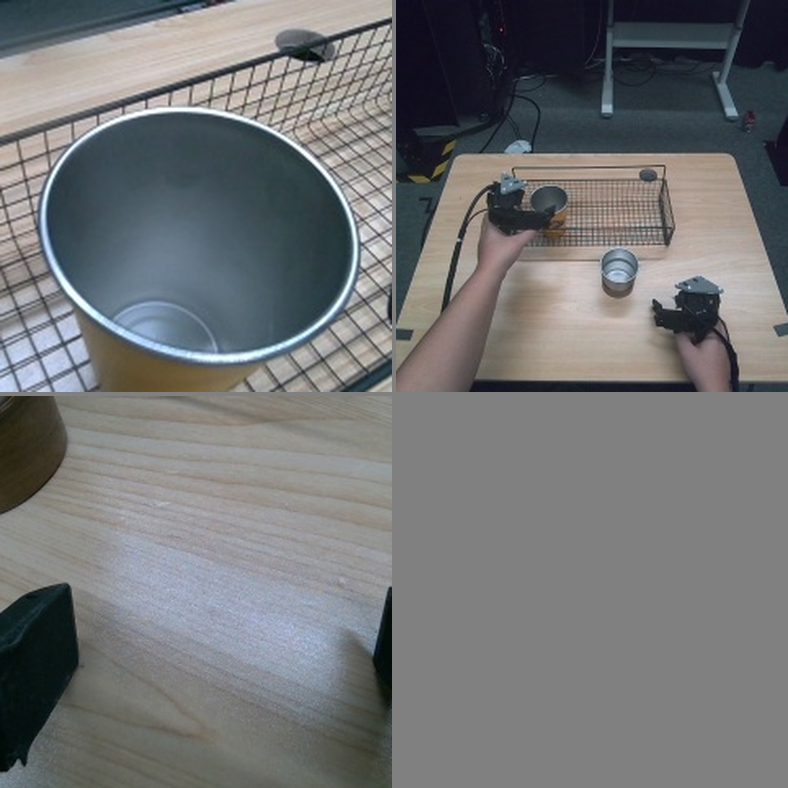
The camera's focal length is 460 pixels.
**Could you check which is nearer to the camera, point (72, 148) or point (169, 327)?**
point (72, 148)

**distance from camera to the yellow cup located at (198, 266)? I need it in cm. Just the number.**
20.0

**Is point (3, 131) or point (117, 290) the nearer one?**
point (117, 290)

**Answer this for the image: point (34, 374) closer to the camera than point (209, 363)?**
no

**How far is point (315, 388) from where the picture was taken? I need it in cm. Just the number.**
21.6

**how far the yellow cup located at (198, 266) from point (34, 374)
I need it in cm. Just the number.**
8.8

**What is the true 3D distance from point (72, 148) to point (169, 327)? I need it in cm. Just the number.**
11.5

